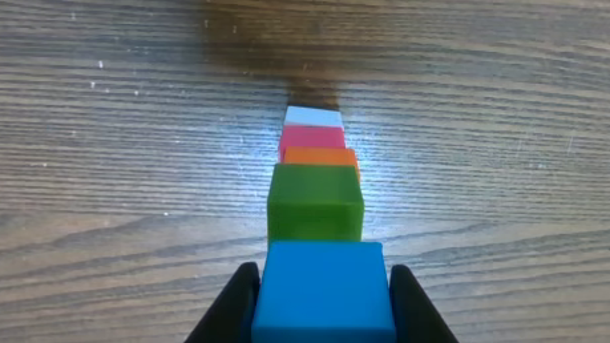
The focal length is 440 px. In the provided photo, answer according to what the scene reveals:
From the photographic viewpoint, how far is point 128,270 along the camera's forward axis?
24.6cm

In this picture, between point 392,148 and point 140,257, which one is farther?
point 140,257

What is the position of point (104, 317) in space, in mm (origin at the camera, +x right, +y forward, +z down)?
(-116, 258, 84)

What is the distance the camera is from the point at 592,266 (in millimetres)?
240

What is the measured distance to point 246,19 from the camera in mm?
196

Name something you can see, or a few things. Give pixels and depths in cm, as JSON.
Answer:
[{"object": "green cube", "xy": [318, 205], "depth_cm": 12.6}, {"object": "blue cube", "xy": [323, 327], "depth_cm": 7.8}]

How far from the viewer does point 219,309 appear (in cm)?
8.1

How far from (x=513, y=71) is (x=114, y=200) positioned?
210 millimetres

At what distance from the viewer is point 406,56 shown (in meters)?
0.20

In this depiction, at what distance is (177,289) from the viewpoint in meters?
0.25

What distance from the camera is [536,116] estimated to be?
210mm

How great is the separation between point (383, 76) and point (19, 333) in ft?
0.84

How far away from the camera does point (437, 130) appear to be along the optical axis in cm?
21.4

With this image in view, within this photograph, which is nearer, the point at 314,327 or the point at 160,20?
the point at 314,327

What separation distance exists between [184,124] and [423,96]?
117mm

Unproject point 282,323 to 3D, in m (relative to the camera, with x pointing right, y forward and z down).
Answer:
(-0.004, 0.079, 0.027)

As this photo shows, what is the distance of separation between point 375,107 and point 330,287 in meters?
0.14

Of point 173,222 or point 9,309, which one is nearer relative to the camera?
point 173,222
